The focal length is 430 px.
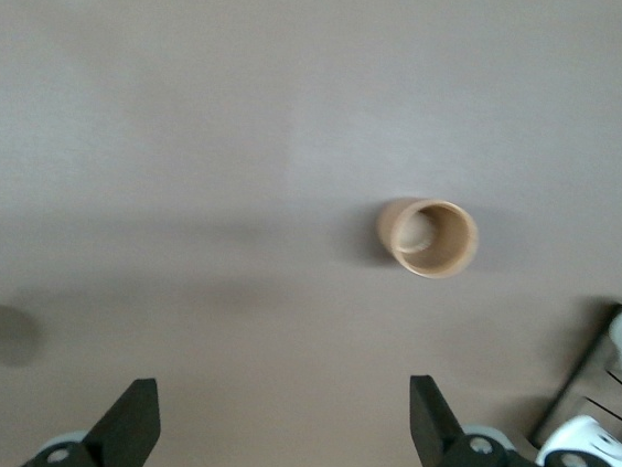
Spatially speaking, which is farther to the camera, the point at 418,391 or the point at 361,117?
the point at 361,117

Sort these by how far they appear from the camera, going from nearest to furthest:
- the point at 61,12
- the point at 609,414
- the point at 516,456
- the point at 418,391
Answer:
the point at 516,456, the point at 418,391, the point at 61,12, the point at 609,414

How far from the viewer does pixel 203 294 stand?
22.36 inches

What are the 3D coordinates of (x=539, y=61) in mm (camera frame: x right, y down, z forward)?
(283, -213, 518)

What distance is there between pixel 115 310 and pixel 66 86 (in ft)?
0.97

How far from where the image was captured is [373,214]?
1.799 feet

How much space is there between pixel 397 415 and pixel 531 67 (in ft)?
1.58

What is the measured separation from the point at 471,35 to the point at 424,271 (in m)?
0.30

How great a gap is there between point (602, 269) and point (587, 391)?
16.5 centimetres

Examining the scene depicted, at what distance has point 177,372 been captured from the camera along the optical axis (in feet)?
1.91

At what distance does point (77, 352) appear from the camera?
1.913 feet

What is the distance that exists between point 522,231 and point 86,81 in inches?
23.16

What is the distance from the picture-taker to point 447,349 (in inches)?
22.38

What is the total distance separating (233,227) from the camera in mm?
555

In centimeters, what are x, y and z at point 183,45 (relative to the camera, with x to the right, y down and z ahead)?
(-15.9, -23.4, 52.7)

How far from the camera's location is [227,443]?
59.4cm

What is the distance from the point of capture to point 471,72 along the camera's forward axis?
1.712 feet

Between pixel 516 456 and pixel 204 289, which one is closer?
pixel 516 456

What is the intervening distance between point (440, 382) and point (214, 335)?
0.31 metres

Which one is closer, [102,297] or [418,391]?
[418,391]

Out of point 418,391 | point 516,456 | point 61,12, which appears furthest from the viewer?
point 61,12

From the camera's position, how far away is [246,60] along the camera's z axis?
20.78 inches

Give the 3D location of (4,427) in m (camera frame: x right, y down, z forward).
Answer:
(-0.428, 0.272, 0.600)
